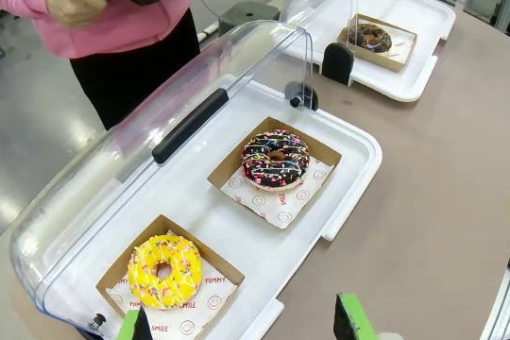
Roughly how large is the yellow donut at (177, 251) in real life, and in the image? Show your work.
True size ≈ 9.1 cm
Edge pixels: (165, 235), (165, 309)
Size in pixels = 309 − 235 = 74 px
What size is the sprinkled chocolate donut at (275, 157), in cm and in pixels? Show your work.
True size ≈ 9.1 cm
Edge pixels: (242, 160), (309, 160)
Size in pixels = 309 − 242 = 67 px
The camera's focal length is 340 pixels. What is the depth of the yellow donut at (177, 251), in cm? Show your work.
Depth = focal length × true size / size in pixels = 340 × 9.1 / 74 = 41.8 cm
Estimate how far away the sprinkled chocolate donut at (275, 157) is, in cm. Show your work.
Depth = focal length × true size / size in pixels = 340 × 9.1 / 67 = 46.2 cm
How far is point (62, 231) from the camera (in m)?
0.272
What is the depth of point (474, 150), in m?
0.473
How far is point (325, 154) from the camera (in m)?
0.468
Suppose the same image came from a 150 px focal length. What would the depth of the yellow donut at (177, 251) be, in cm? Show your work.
Depth = focal length × true size / size in pixels = 150 × 9.1 / 74 = 18.4 cm
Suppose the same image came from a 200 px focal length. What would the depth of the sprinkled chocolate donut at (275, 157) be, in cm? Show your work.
Depth = focal length × true size / size in pixels = 200 × 9.1 / 67 = 27.2 cm
